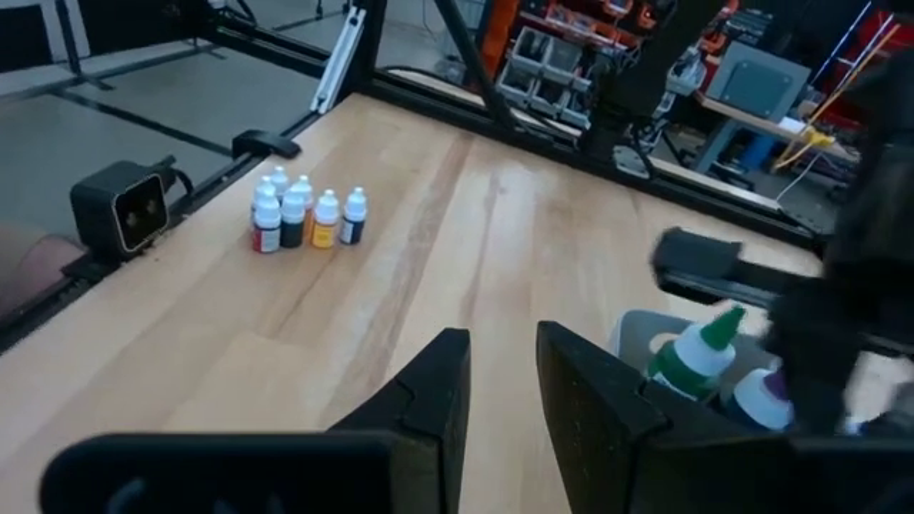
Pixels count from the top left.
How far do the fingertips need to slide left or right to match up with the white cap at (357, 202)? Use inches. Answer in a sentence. Compared with the fingertips, the white cap at (357, 202) sits off to the side by 4 in left.
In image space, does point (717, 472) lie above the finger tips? No.
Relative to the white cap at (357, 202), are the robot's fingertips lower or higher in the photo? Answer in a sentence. In the photo, the robot's fingertips appear lower than the white cap at (357, 202).
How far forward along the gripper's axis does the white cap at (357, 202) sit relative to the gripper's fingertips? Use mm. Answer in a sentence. Projected onto the approach axis, the distance from the fingertips to the white cap at (357, 202) comes to 268 mm.
